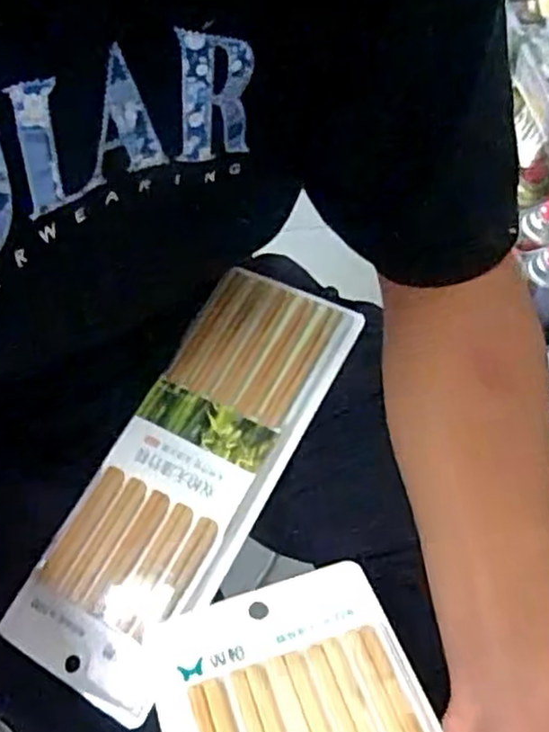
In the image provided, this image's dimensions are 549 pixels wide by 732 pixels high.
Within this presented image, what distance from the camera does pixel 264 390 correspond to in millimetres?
442

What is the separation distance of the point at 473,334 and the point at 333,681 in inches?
7.14

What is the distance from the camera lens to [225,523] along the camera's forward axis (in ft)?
1.326

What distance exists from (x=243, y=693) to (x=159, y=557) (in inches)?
5.35

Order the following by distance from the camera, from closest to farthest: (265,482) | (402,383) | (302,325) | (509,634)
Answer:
(509,634) → (402,383) → (265,482) → (302,325)

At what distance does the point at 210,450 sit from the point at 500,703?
8.60 inches

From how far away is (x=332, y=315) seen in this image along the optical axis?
46.2 cm

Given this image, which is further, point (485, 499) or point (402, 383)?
point (402, 383)

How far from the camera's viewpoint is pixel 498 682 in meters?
0.269

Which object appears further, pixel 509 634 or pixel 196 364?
pixel 196 364

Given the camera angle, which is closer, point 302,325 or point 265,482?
point 265,482

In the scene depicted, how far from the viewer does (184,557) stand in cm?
40.0

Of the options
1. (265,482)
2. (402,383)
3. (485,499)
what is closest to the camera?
(485,499)

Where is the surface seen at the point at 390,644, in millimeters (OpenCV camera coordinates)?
(51, 123, 303)

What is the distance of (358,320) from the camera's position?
462 millimetres

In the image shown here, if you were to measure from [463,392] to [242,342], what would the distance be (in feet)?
0.548

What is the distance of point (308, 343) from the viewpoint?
455 mm

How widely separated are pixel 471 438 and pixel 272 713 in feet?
0.500

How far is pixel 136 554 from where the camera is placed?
407 millimetres

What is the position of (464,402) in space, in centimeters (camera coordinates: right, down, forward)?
(9.4, 1.8, 34.2)

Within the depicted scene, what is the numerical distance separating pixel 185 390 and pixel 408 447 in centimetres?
15.6

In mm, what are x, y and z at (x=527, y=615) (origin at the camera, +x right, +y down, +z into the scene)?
(103, 101, 279)

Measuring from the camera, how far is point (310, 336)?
1.502 feet
